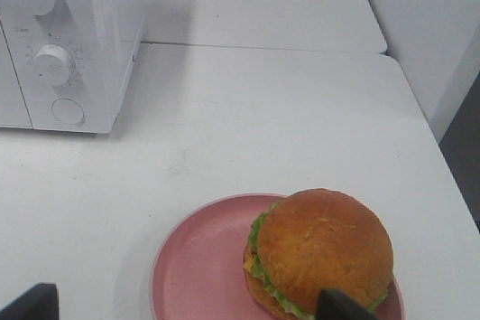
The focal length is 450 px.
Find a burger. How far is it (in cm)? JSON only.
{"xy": [322, 249], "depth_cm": 30.5}
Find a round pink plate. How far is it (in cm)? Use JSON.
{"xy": [191, 316], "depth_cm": 38.0}
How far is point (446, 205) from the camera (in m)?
0.473
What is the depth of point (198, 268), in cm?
41.1
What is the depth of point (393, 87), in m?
0.616
